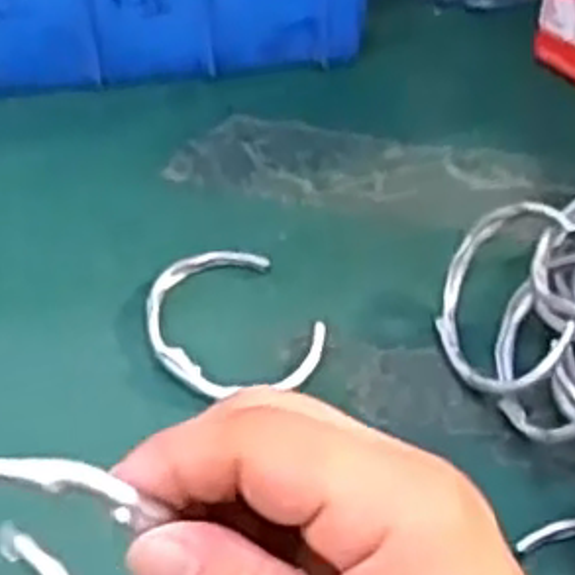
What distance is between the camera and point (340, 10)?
487 mm

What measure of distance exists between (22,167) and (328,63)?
0.436 feet

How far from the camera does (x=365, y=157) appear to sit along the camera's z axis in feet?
1.563

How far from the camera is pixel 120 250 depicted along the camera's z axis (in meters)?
0.441

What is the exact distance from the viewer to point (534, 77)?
0.513 metres

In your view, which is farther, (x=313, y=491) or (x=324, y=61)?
(x=324, y=61)

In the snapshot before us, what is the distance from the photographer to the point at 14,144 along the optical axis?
47.7 centimetres

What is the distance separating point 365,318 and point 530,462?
0.078 meters

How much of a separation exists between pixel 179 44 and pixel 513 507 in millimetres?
231

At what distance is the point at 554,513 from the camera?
14.78 inches

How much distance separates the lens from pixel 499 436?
38.9 cm

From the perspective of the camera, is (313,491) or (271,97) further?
(271,97)

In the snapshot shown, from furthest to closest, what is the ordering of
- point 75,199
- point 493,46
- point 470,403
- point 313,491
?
point 493,46
point 75,199
point 470,403
point 313,491

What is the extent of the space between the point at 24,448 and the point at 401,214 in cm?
16.4

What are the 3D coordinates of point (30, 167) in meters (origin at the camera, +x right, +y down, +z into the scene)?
(-0.099, -0.046, 0.468)

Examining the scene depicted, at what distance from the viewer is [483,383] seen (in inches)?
15.60

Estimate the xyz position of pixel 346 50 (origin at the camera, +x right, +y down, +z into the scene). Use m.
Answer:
(0.024, -0.098, 0.500)

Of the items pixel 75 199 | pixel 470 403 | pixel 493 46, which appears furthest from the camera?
pixel 493 46

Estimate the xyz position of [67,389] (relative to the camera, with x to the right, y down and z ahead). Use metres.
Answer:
(-0.075, 0.035, 0.409)

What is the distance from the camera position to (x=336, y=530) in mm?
244

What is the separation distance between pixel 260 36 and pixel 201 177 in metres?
0.069

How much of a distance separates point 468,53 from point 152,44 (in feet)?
0.457

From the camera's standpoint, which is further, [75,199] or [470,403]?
[75,199]
